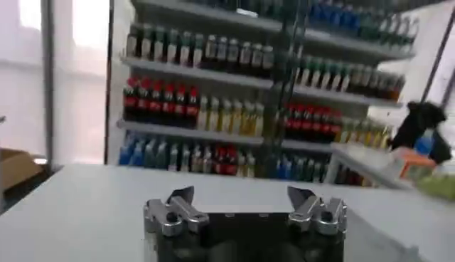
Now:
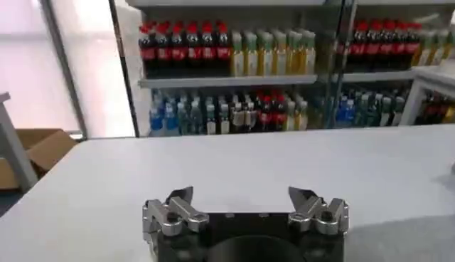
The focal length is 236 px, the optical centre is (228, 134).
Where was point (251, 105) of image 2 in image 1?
[208, 155]
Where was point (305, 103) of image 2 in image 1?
[253, 159]
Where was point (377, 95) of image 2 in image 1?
[310, 161]
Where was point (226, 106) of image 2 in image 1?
[188, 153]
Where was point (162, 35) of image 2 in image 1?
[144, 89]
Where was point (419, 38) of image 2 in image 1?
[340, 123]
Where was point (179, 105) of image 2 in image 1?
[148, 146]
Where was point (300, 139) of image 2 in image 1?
[221, 180]
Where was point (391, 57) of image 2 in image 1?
[319, 133]
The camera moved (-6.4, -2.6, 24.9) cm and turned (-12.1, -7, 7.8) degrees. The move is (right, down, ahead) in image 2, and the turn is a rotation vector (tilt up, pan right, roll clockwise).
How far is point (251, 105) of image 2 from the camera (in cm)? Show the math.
Same point in image 1: (208, 155)
Lens distortion: small
With the camera's turn undone = (208, 155) rotated by (12.1, 7, -7.8) degrees = (237, 106)
Shift in x = 237 - 251 = -14 px
Pixels from centre = 237 - 228 = 9 px
Depth = (focal length * move right - pixels from centre * move ahead) / shift = (236 * (-6.4) - 9 * 24.9) / (-14) = (-1510.4 - 224.1) / (-14) = -1734.5 / (-14) = 123.9 cm
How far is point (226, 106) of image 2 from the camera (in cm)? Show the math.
Same point in image 1: (188, 153)
Lens distortion: small
With the camera's turn undone = (188, 153) rotated by (12.1, 7, -7.8) degrees = (217, 106)
Shift in x = 217 - 226 = -9 px, too small to triangulate
Depth by eye ≈ 123.7 cm
